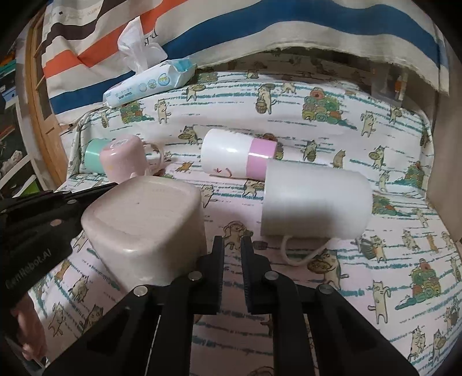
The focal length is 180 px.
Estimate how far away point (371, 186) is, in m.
0.279
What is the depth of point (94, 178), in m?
0.358
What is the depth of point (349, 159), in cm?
29.4
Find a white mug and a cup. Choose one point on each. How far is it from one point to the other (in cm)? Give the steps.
White mug: at (308, 200), depth ~ 14.2 cm
Cup: at (228, 154), depth ~ 25.0 cm
Difference across the image ~ 9.4 cm
Depth difference = 25.0 - 14.2 = 10.8 cm
Straight-line distance = sqrt(difference across the image**2 + depth difference**2) = sqrt(9.4**2 + 10.8**2) = 14.3 cm
